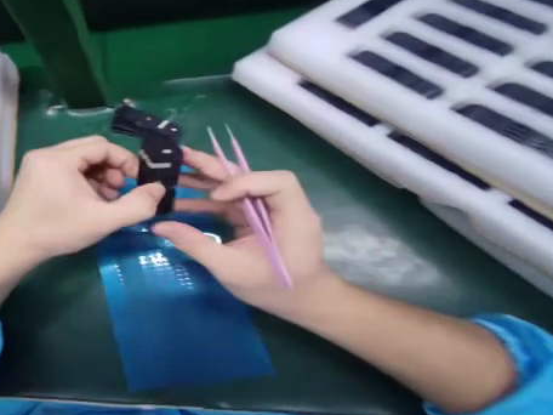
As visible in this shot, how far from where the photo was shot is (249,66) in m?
0.356

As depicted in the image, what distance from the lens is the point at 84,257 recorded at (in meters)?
0.331

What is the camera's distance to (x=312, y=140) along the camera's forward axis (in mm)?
422

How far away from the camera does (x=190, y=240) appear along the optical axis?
0.246m

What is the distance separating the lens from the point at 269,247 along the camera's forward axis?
252 millimetres

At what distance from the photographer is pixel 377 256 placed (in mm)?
392

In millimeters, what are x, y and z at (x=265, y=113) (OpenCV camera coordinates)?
(-7, -124, 412)

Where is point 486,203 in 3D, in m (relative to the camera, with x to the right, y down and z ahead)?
(0.131, -0.009, 0.364)

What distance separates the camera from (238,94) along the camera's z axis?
40.9 centimetres

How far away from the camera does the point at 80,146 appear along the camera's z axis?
0.218 meters

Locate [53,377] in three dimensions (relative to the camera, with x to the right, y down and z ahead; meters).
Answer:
(-0.176, 0.193, 0.306)

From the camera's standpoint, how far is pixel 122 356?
0.314m
